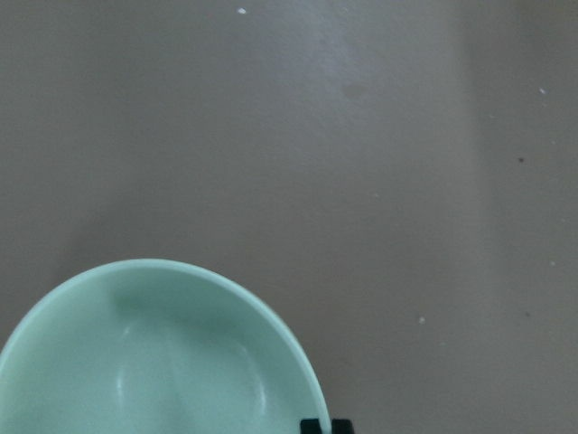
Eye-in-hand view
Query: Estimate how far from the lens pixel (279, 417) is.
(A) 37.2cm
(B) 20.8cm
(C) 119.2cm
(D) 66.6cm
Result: B
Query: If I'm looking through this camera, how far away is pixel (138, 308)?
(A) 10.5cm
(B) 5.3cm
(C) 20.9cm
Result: C
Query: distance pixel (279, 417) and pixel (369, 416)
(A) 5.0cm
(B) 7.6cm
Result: A
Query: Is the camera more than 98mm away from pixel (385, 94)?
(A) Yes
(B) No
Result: A
